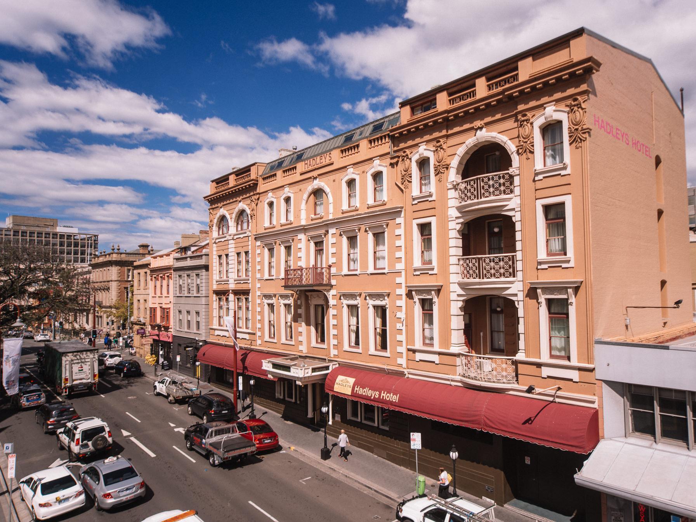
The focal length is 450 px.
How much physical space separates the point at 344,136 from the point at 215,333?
20562 mm

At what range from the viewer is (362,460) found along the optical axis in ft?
74.3

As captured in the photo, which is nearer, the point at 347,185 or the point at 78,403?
the point at 347,185

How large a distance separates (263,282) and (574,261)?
21.8 m

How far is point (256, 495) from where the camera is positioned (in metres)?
18.5

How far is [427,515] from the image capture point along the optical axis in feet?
47.3

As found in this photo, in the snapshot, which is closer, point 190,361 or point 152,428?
point 152,428

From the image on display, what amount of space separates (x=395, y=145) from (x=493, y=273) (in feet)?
28.6

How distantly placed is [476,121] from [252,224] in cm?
1940

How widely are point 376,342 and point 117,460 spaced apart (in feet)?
42.5

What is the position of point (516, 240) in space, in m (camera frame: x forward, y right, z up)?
(18.20, 6.81, 0.83)

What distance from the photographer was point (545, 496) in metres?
17.3

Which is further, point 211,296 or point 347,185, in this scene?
point 211,296

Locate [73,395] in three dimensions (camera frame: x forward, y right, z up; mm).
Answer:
(35656, -21743, -10656)

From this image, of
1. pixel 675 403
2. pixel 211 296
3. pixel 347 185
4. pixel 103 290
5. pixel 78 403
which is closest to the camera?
pixel 675 403

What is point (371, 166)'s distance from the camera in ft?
80.6

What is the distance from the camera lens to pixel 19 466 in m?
21.6

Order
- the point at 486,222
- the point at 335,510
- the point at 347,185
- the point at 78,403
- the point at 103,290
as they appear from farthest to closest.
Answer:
1. the point at 103,290
2. the point at 78,403
3. the point at 347,185
4. the point at 486,222
5. the point at 335,510

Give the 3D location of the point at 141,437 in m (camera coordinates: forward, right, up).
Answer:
(25.59, -11.76, -10.06)

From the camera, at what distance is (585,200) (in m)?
16.0

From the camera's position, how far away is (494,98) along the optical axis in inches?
732

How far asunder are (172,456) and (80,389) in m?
17.2

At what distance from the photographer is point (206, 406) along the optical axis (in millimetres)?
28797
